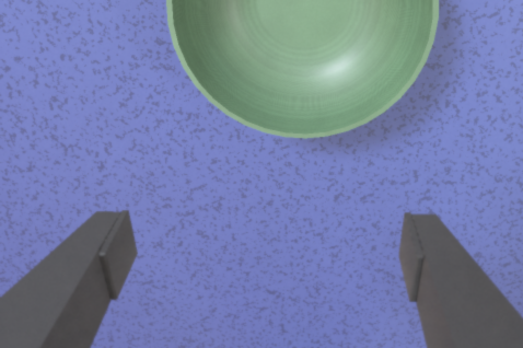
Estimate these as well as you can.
Q1. what's the side-to-side gap from the fingers to the spot at (379, 42)
Round it.
A1. Right by 2 inches

Q2. Is the gap between the fingertips and the bowl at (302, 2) smaller than 4 inches?
A2. No

Q3. I need the approach-axis distance from the fingertips to the spot at (379, 42). Round it.
A3. 7 inches

